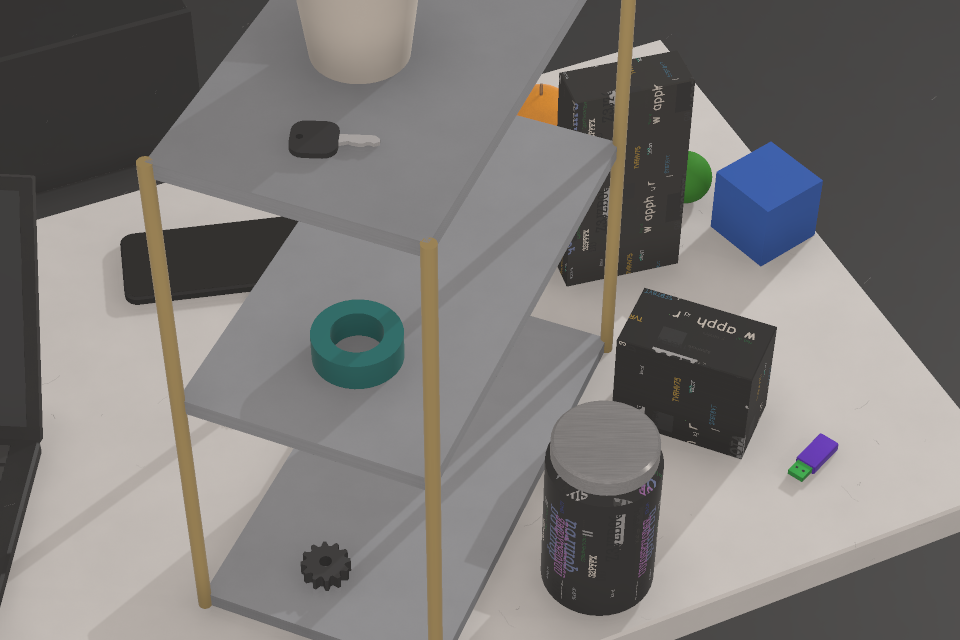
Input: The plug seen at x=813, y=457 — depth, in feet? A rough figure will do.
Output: 5
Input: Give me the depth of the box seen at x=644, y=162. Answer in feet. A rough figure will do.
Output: 5
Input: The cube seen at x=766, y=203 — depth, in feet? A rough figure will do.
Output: 5
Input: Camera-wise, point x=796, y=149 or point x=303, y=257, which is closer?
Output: point x=303, y=257
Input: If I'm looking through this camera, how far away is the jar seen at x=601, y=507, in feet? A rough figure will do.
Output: 4
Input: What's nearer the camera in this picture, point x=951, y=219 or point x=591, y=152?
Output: point x=591, y=152
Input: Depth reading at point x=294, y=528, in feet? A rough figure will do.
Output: 5
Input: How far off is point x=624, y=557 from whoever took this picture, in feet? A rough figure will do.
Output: 5
